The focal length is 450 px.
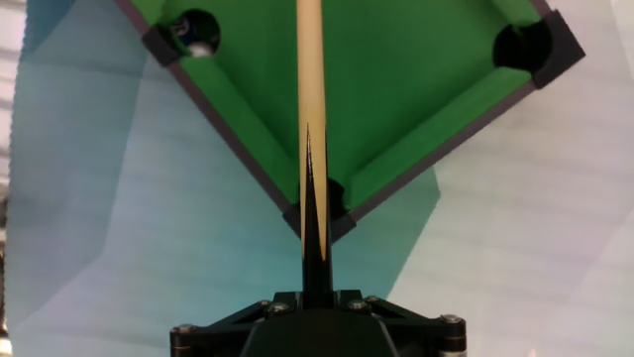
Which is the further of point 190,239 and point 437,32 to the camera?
point 190,239

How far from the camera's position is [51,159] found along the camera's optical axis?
0.379 metres

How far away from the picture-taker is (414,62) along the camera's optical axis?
323mm

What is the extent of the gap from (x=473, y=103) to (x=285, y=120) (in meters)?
0.132

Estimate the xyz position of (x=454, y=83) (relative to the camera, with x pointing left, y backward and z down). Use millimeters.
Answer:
(-97, -325, -73)

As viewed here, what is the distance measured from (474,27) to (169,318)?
13.67 inches

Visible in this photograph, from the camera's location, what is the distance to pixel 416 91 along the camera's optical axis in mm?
326

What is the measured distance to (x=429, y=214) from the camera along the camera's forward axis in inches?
15.57

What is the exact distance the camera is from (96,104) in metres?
0.374

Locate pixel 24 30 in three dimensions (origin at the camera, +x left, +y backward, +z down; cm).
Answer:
(24.2, -36.4, -12.6)

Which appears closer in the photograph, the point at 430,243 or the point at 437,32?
the point at 437,32

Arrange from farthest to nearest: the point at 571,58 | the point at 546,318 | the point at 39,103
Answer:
1. the point at 546,318
2. the point at 39,103
3. the point at 571,58

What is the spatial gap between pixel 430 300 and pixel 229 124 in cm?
24.1

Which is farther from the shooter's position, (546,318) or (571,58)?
(546,318)

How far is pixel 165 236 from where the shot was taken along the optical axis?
392mm

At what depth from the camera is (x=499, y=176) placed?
1.286 feet

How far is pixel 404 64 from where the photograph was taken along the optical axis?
323mm

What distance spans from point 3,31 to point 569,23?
468 mm

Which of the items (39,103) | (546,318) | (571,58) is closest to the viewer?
(571,58)

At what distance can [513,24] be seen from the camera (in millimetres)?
312

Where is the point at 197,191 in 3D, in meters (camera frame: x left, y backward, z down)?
(0.107, -0.387, 0.006)

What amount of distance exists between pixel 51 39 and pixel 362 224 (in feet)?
0.987

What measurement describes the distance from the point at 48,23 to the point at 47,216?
161mm
